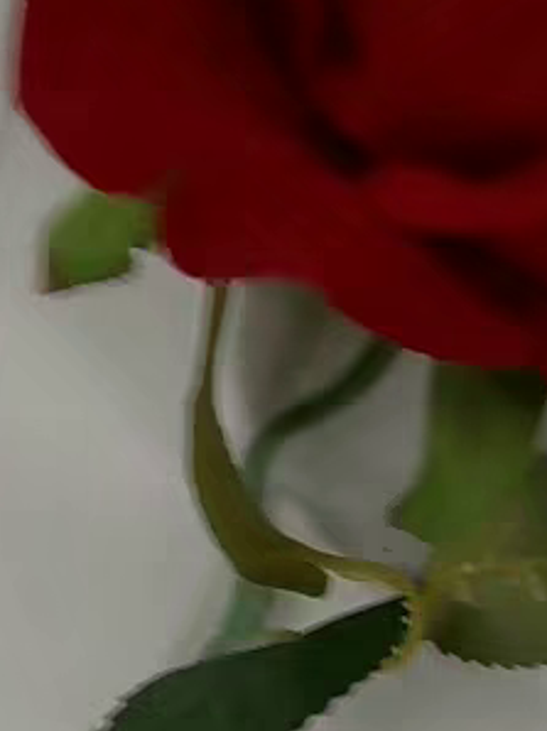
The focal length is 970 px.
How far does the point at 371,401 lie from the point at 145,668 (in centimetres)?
6.7

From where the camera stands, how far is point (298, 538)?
0.146 meters

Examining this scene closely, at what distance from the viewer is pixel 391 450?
0.136 m

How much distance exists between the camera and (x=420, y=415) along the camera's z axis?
0.132 metres

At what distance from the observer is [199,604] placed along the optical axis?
157 millimetres

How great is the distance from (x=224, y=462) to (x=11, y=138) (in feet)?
0.187

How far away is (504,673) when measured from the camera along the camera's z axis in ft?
0.454

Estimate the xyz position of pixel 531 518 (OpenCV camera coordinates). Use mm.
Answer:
(35, 21, 129)

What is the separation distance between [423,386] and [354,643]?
0.037 m

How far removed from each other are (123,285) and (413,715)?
3.12 inches

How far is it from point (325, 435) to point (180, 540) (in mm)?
33

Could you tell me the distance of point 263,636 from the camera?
0.154 meters

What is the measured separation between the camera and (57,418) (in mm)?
158

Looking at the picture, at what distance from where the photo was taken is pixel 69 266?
0.487ft

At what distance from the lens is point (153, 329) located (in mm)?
146

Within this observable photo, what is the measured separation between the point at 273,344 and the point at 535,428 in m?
0.039

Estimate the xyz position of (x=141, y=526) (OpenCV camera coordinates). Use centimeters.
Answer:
(-2.1, 2.6, 15.7)

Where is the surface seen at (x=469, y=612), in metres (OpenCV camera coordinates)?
(0.028, 0.036, 0.137)
